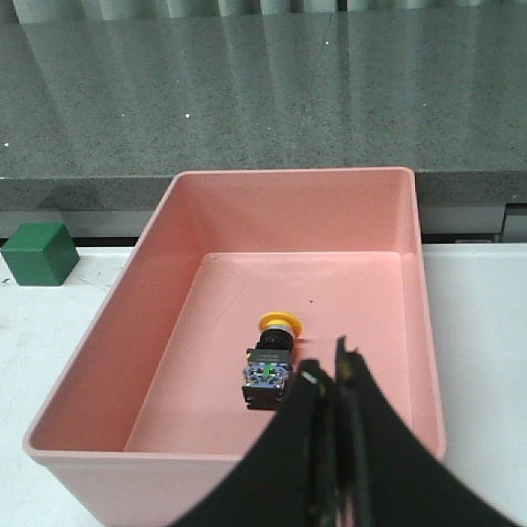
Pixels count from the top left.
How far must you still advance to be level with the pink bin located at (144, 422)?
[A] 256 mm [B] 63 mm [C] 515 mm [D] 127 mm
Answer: [A] 256 mm
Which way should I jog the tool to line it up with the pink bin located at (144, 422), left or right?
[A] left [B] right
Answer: [A] left
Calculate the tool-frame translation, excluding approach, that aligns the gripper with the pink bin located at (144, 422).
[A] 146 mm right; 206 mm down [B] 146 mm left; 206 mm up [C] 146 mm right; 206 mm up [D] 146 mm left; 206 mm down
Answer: [D] 146 mm left; 206 mm down
